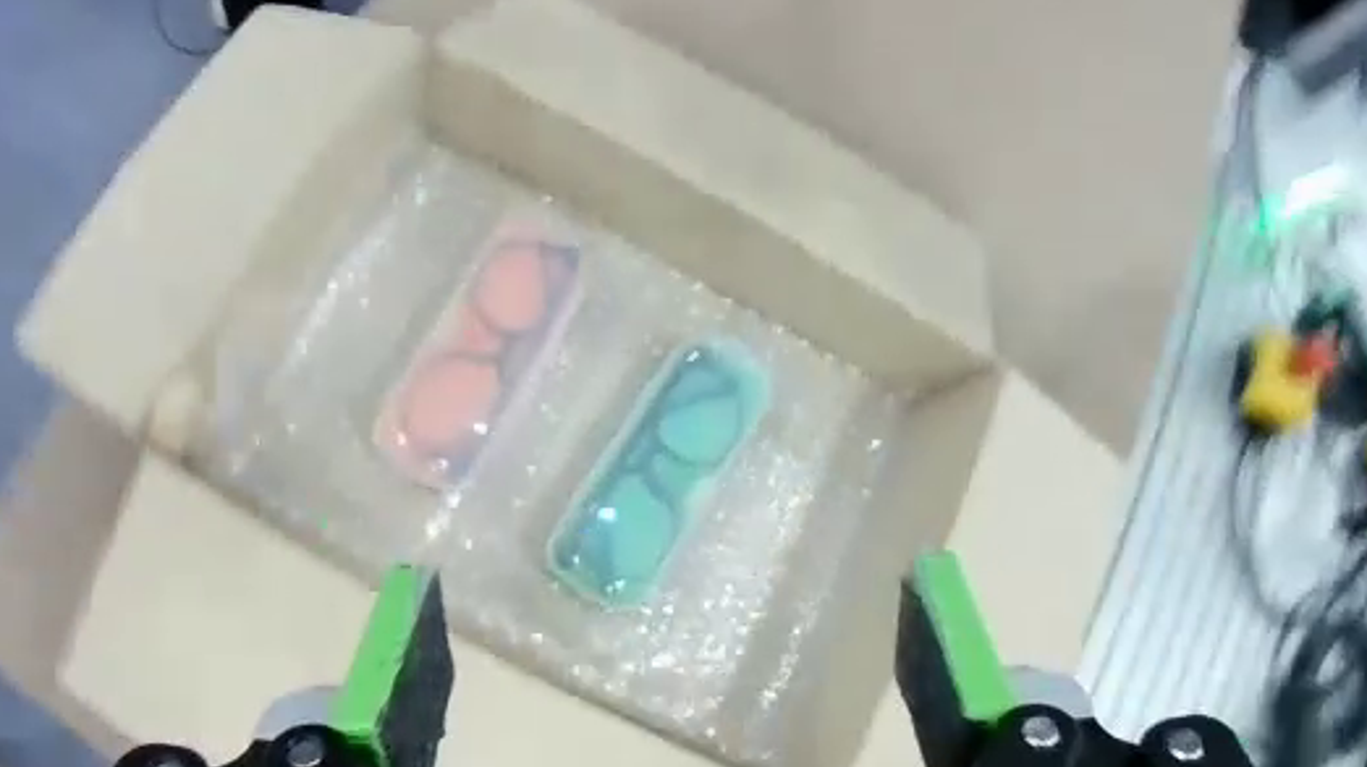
To pick up the mint green case, how wide is it across? Answer in a sentence.
The real width of the mint green case is roughly 5.5 cm.
Give me the depth of the mint green case. Answer in a sentence.
As far as I can tell, the mint green case is 51.4 cm from the camera.
What size is the mint green case along its longest edge? Answer in a sentence.
End to end, the mint green case spans about 16.3 cm.
